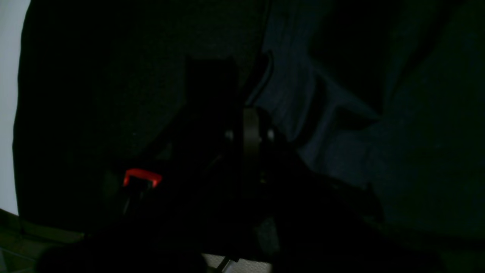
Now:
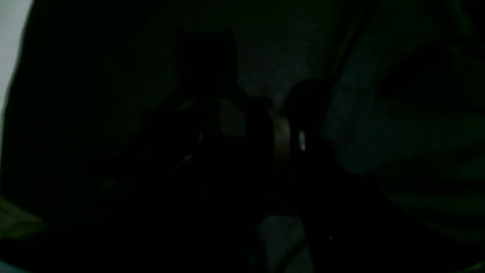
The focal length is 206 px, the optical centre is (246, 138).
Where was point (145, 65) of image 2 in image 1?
[111, 78]
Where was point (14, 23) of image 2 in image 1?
[8, 75]
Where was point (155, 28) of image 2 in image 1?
[111, 47]
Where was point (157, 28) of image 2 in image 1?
[113, 46]
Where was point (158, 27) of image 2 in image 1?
[113, 45]
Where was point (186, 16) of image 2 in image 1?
[132, 30]
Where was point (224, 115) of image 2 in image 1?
[181, 101]
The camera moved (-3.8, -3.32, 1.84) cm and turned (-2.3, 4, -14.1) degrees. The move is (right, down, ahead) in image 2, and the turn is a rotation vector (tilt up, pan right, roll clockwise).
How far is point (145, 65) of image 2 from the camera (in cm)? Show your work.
Same point in image 1: (111, 78)
Lens distortion: small
Without the rotation = (111, 78) rotated by (2.3, -4, 14.1) degrees = (109, 31)
Disparity in x = 109 - 145 = -36 px
Pixels from centre = 109 - 246 = -137 px
Depth = (focal length × move right - pixels from centre × move ahead) / disparity = (206 × (-3.8) - (-137) × 1.84) / (-36) = (-782.8 - (-252.08)) / (-36) = -530.72 / (-36) = 14.7 cm
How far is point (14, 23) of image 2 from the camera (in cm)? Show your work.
Same point in image 1: (8, 75)
Lens distortion: too large to triangulate
Depth by eye ≈ 15.0 cm
